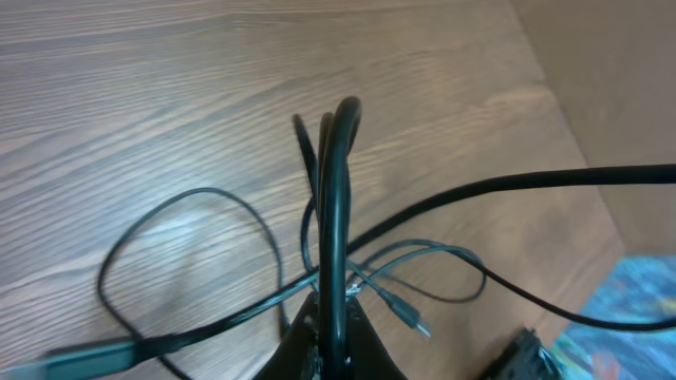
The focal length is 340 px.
The point at (594, 24) sits 66 cm from the camera.
Of the point at (88, 267) and the point at (644, 201), the one with the larger depth is the point at (644, 201).
The vector from the point at (644, 201) to the point at (354, 252) has a length of 66 cm.
Between the point at (354, 252) and the point at (70, 224), the greater distance from the camera belongs to the point at (354, 252).
A string stretched from the point at (244, 171) to the point at (88, 267) would measure 17 cm.
From the camera's viewpoint, the closer of the point at (143, 209) and the point at (244, 171) is the point at (143, 209).
The point at (143, 209) and the point at (70, 224) are 6 cm apart.
